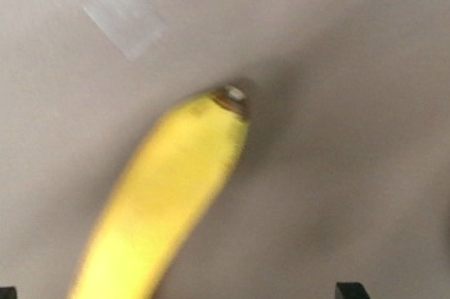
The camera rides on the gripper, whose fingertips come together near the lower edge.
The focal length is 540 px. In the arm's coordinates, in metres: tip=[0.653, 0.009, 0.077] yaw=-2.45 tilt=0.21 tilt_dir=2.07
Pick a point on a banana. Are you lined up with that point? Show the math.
Banana: at (183, 164)
Going straight down, the gripper lands at: (193, 205)
Offset right in the image ~ -0.004 m
Offset up in the image ~ 0.017 m
Image right, in the arm's axes = (cos(yaw), sin(yaw)) = (cos(-2.45), sin(-2.45)) = (-0.770, -0.638)
Image up, in the arm's axes = (-sin(yaw), cos(yaw)) = (0.638, -0.770)
Move = offset right * image right + offset up * image up = -0.004 * (-0.770, -0.638) + 0.017 * (0.638, -0.770) = (0.014, -0.011) m
New position = tip + move = (0.653, 0.009) + (0.014, -0.011) = (0.667, -0.002) m
Length of the move = sqrt(0.014**2 + (-0.011)**2) = 0.018 m
Lined up (within 0.02 m)? 0.018 < 0.02, so yes
